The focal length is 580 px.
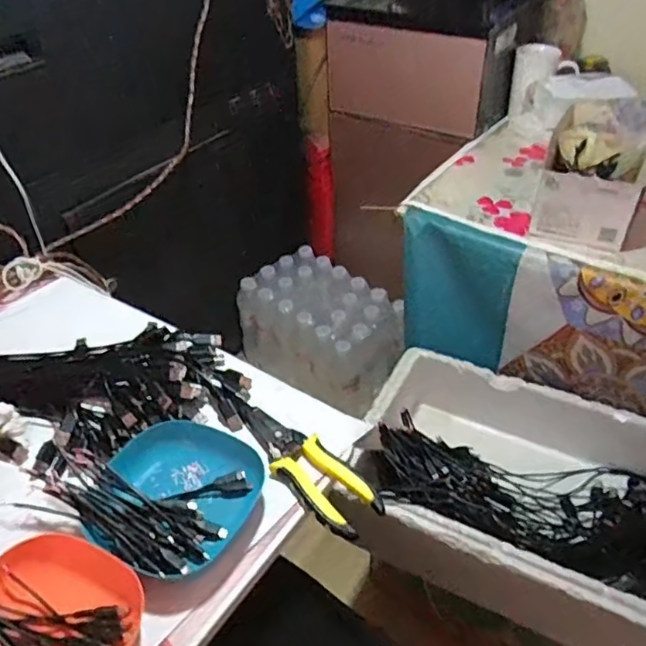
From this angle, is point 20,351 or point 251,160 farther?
point 251,160

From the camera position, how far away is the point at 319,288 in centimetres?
122.8

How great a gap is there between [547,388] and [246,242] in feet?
2.299

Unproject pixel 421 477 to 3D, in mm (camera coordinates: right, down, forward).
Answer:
(121, 190, 711)

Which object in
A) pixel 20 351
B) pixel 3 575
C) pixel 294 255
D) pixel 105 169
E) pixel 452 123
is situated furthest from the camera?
pixel 294 255

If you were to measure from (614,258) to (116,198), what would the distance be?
0.724m

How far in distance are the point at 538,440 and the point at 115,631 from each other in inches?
25.53

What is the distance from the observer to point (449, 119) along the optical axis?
102.9 centimetres

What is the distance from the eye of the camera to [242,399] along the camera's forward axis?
0.604 meters

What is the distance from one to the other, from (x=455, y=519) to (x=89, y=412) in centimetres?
43.1

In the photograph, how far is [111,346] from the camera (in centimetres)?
65.9

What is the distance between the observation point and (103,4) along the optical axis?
820mm

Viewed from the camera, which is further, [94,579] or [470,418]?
[470,418]

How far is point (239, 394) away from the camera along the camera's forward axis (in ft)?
1.993

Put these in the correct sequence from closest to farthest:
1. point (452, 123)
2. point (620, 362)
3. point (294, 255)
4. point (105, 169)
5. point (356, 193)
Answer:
point (620, 362) → point (105, 169) → point (452, 123) → point (356, 193) → point (294, 255)

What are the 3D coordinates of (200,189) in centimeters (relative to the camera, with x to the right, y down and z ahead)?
(-24.9, -27.2, 118.6)

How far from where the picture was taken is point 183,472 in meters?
0.531

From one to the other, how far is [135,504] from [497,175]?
2.310 ft

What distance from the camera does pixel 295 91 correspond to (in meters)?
1.161

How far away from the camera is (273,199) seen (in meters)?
1.258

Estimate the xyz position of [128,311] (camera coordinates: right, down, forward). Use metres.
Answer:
(-0.247, -0.014, 0.735)

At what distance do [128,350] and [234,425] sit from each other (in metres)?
0.165

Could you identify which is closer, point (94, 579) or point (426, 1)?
point (94, 579)
